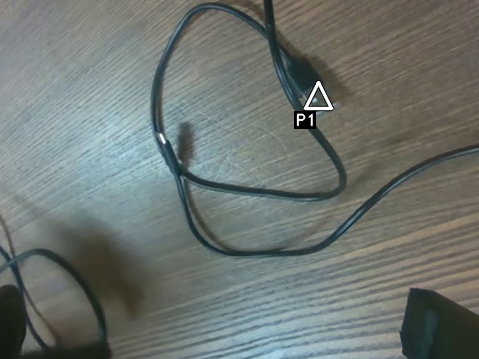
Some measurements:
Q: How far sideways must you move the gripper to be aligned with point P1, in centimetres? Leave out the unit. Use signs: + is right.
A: +4.8
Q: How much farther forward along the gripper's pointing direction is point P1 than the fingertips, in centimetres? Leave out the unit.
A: 12.2
